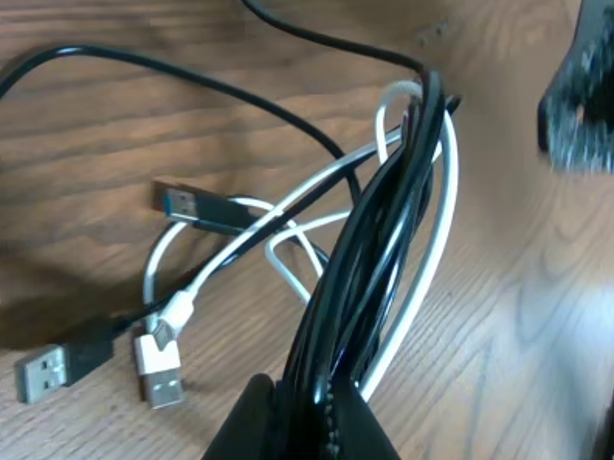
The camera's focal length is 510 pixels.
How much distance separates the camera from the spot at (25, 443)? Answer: Approximately 15.2 centimeters
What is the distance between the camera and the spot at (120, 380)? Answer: Approximately 17.7 centimeters
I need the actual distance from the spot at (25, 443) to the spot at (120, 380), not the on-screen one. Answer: Approximately 3.4 centimeters
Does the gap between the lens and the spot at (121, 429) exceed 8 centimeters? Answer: Yes
